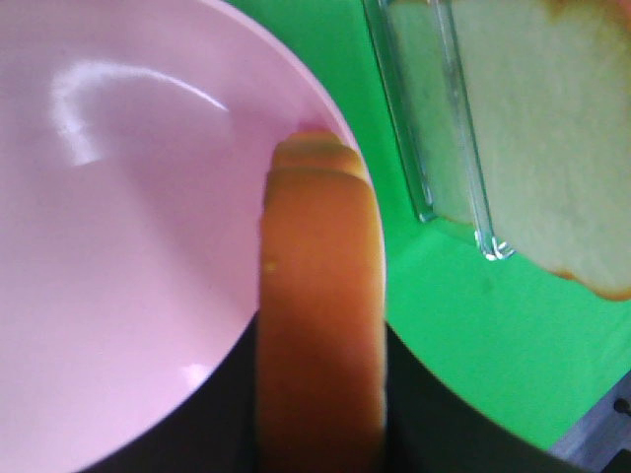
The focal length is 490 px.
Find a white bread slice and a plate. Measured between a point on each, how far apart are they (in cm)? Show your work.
White bread slice: at (320, 344), depth ≈ 7.3 cm
Plate: at (148, 110), depth ≈ 16.0 cm
Difference across the image ≈ 7.7 cm
Depth difference = 16.0 - 7.3 = 8.7 cm
Total distance = sqrt(difference across the image^2 + depth difference^2) = sqrt(7.7^2 + 8.7^2) = 11.6 cm
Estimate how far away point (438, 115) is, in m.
0.202
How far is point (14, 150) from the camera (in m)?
0.145
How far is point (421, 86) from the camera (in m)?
0.205
